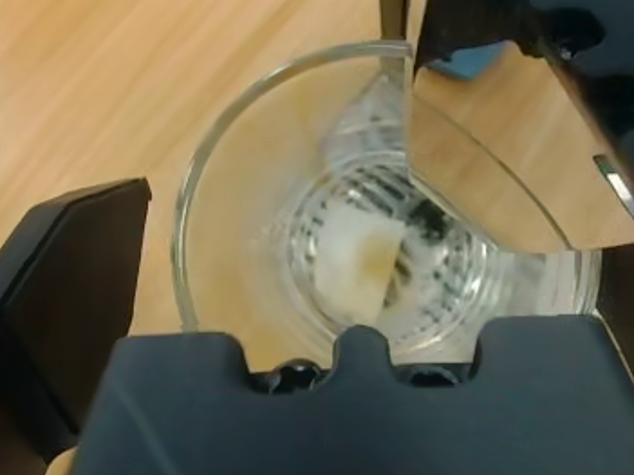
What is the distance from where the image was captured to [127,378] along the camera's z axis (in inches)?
2.26

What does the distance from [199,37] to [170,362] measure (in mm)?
177

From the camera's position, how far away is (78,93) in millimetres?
213

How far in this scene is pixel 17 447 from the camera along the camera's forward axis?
0.283ft

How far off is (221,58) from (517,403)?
18.6cm

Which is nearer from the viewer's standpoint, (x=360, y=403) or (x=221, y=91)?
(x=360, y=403)

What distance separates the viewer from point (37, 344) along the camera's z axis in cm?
8.4

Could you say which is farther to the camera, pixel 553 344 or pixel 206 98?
pixel 206 98

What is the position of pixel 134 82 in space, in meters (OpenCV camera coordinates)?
(-0.070, -0.060, 0.210)

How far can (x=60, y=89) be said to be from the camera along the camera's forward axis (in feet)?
0.70

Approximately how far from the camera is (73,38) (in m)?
0.21

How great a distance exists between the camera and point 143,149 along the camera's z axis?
8.22 inches

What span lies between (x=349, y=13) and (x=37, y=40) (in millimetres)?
122

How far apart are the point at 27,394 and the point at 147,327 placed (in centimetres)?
12.2

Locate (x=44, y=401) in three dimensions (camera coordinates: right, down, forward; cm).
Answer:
(-4.2, 2.5, 8.8)

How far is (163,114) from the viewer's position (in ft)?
0.68

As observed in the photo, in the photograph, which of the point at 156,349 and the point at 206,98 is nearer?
the point at 156,349
